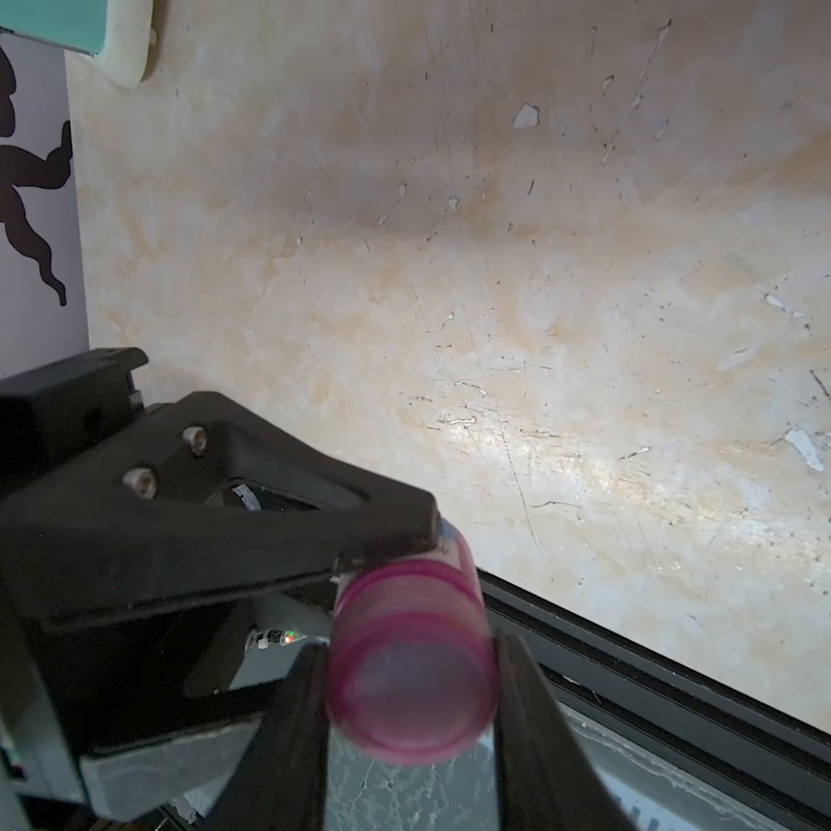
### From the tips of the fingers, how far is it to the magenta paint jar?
9 mm

